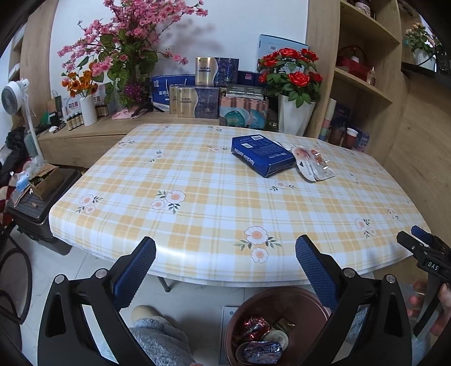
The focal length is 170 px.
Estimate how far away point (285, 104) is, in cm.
64.9
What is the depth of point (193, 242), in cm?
26.0
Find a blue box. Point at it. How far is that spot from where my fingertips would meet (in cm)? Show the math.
Where the fingertips would meet: at (223, 232), depth ~ 13.1 cm
Blue box: at (262, 154), depth ~ 42.3 cm
Forward = object depth - fingertip depth = 42.3 - 13.1 = 29.2 cm
Right of the fingertips ~ 9.5 cm
Down from the fingertips ~ -11.7 cm
Straight-line distance = sqrt(forward**2 + right**2 + down**2) = sqrt(29.2**2 + 9.5**2 + (-11.7)**2) = 32.9 cm
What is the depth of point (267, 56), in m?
0.580
